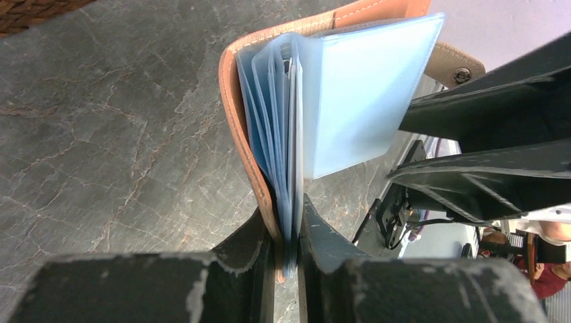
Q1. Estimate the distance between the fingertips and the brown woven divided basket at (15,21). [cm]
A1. 14.5 centimetres

